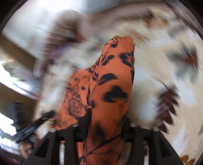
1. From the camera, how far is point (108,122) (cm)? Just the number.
8.4
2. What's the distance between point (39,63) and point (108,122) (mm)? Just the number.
762
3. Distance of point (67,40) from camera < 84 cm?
yes
